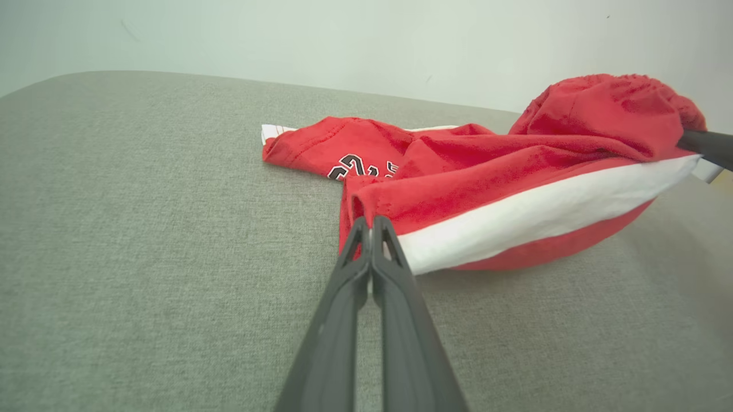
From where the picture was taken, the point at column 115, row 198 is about 17.2 centimeters away.
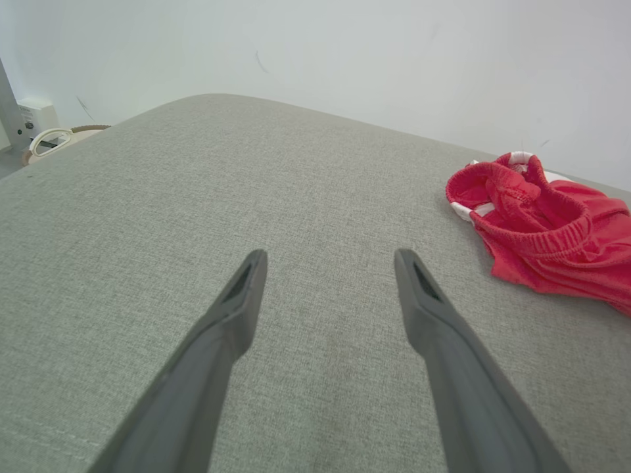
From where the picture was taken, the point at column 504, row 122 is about 54.9 centimeters away.
